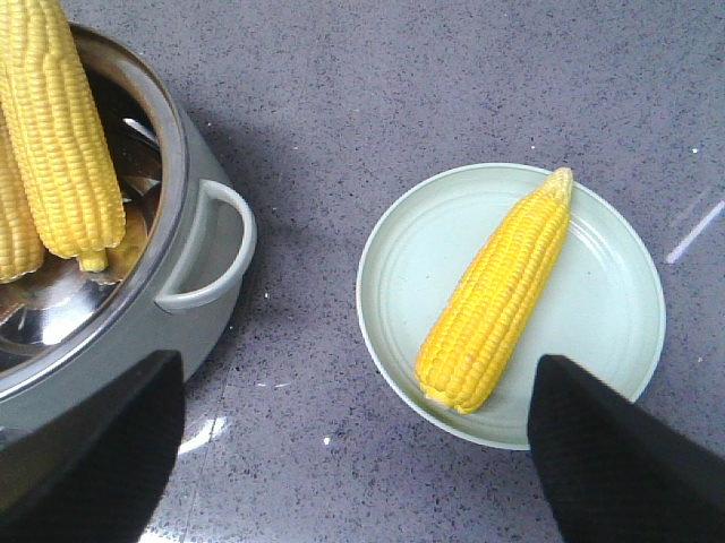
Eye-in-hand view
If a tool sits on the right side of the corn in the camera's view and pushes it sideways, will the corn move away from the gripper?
no
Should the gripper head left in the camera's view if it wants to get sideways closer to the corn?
no
